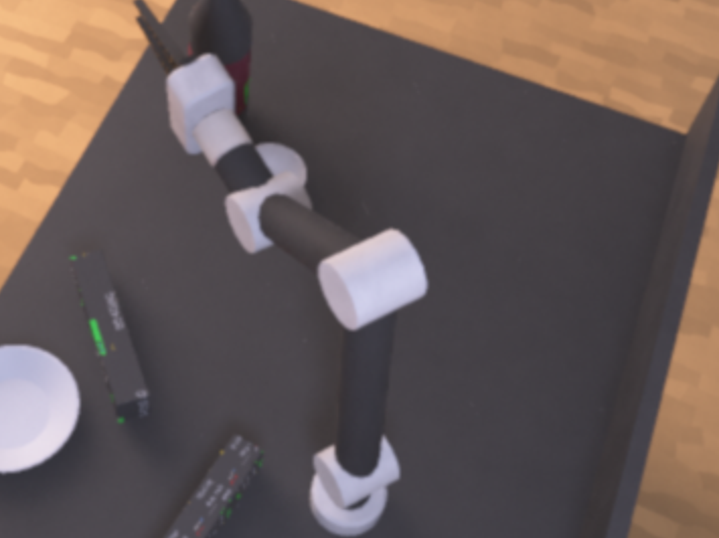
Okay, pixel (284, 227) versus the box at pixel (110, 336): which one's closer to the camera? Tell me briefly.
The nearer one is pixel (284, 227).
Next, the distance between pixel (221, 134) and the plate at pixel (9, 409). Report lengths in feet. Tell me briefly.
Around 1.4 feet.
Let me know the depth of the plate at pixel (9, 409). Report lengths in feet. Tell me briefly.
Roughly 4.6 feet from the viewpoint.
